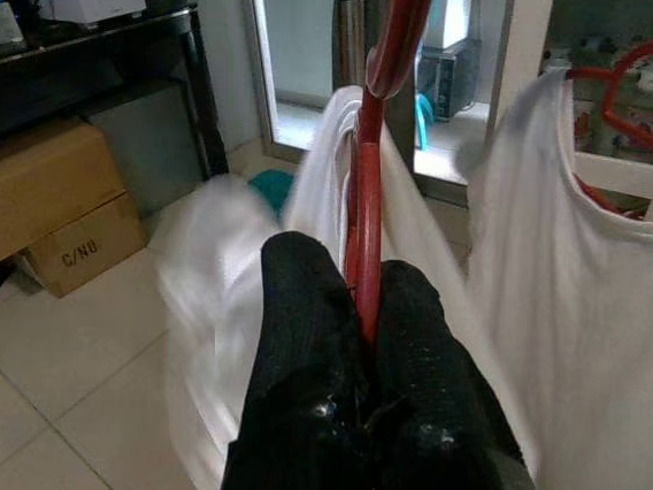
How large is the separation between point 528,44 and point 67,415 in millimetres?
1194

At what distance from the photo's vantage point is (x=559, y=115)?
1.144 ft

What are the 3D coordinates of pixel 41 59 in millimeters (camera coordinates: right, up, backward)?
(-685, 447, -1081)

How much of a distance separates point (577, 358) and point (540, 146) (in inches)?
6.73

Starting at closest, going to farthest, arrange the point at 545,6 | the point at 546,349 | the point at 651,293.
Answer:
the point at 651,293, the point at 546,349, the point at 545,6

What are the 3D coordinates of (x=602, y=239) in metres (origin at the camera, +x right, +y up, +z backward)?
(0.196, 0.004, -0.329)

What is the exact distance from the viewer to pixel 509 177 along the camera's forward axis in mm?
400

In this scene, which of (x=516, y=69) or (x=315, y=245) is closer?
(x=315, y=245)

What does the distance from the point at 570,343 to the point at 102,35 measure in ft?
4.136

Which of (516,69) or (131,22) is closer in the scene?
(516,69)

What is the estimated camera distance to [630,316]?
32.4 centimetres

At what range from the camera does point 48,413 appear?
102.6 centimetres

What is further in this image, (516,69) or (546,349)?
(516,69)

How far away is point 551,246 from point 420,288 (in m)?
0.330

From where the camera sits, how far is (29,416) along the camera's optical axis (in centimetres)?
102.7

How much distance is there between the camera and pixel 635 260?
313 millimetres

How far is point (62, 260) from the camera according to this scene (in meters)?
1.273

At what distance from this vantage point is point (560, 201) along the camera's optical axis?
35.5 cm

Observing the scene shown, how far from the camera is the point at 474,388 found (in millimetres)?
67

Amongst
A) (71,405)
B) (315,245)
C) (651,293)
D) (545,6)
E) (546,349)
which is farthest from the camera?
(71,405)

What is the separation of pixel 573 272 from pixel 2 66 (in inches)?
48.25

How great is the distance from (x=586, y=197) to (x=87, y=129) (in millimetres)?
1285

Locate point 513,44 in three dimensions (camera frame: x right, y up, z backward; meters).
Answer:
(0.325, 0.349, -0.795)
